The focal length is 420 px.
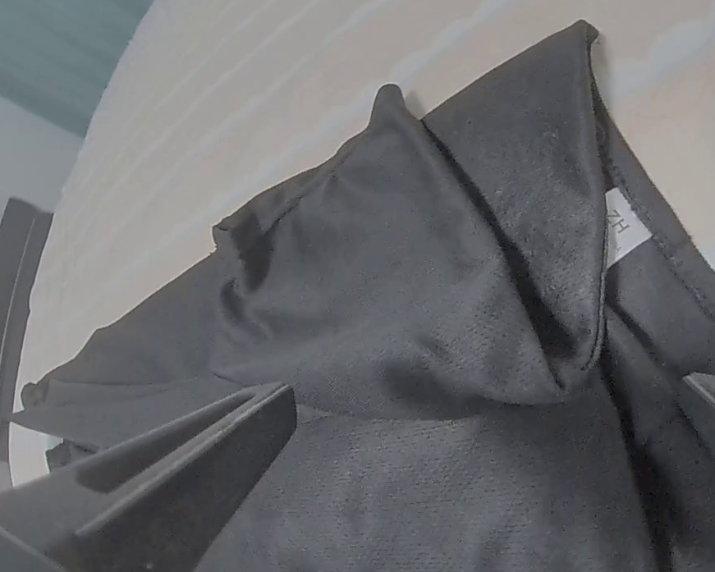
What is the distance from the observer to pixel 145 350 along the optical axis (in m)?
0.296

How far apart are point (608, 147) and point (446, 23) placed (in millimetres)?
120

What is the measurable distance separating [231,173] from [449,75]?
0.606ft

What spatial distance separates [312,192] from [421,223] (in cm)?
7.1

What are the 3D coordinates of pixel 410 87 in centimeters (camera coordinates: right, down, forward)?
(2.3, -9.5, 19.1)

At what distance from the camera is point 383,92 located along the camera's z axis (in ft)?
0.590

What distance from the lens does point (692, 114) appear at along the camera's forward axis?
9.7 centimetres

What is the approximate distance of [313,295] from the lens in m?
0.191

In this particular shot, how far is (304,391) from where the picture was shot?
163 mm

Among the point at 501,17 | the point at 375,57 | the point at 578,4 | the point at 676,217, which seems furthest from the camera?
the point at 375,57

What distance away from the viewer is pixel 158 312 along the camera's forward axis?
0.292 metres

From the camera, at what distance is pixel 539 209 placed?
0.397 ft

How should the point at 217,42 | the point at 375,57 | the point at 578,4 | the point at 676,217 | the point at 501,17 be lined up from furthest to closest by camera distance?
the point at 217,42 → the point at 375,57 → the point at 501,17 → the point at 578,4 → the point at 676,217

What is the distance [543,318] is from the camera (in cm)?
11.6

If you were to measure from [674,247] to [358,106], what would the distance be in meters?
0.173

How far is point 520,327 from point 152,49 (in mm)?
924

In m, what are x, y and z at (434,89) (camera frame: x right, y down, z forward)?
(0.033, -0.089, 0.179)

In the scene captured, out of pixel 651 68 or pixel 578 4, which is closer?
pixel 651 68

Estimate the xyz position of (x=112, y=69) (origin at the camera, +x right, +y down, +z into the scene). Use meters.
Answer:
(-1.250, -0.949, 1.830)

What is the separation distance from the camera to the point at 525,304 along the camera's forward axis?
119 millimetres

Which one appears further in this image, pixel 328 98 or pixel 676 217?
pixel 328 98

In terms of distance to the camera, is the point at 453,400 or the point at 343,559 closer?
the point at 453,400

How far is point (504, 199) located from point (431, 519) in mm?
102
